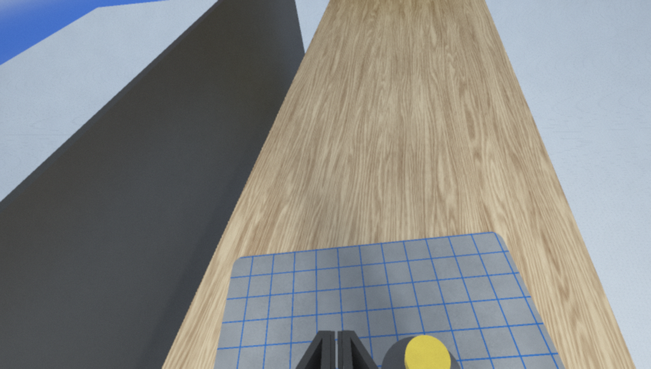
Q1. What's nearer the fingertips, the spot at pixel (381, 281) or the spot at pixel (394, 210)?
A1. The spot at pixel (381, 281).

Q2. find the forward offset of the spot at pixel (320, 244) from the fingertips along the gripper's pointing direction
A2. 0.374 m.

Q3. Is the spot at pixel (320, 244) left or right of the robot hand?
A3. Left.

